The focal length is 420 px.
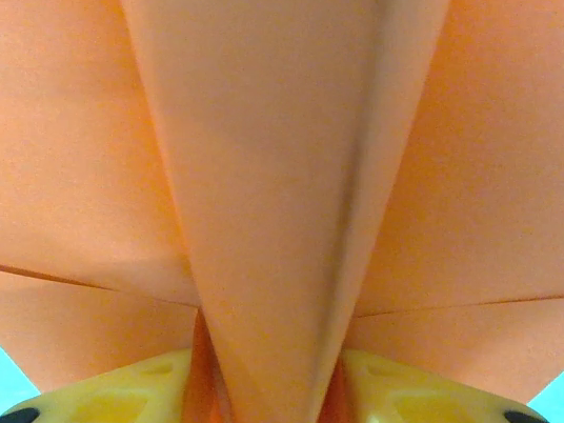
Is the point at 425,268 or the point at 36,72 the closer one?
the point at 36,72

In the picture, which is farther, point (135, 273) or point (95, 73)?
point (135, 273)

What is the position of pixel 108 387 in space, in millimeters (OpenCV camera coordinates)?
(-30, 31, 71)

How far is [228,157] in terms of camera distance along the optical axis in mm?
61

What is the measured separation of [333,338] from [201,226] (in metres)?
0.031

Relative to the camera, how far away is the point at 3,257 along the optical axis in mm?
81

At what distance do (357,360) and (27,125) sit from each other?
7.5 centimetres

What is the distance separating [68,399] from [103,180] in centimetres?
3.7

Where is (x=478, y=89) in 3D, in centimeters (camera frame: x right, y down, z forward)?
(3.0, -1.9, 6.4)

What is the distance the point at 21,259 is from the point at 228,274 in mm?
45

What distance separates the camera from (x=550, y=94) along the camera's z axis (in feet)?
0.214

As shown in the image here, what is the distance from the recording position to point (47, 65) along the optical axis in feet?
0.206

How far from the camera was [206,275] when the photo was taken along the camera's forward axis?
0.245 feet

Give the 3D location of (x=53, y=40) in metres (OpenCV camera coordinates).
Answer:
(-0.034, -0.026, 0.061)

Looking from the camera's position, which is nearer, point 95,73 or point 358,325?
point 95,73

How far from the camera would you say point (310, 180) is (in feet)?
0.203

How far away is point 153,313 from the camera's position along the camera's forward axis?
0.089 meters

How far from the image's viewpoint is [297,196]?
63 mm

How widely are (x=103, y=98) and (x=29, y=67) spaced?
0.47 inches

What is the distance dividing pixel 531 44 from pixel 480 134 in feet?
0.047

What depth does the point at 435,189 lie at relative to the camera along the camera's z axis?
7.4 centimetres
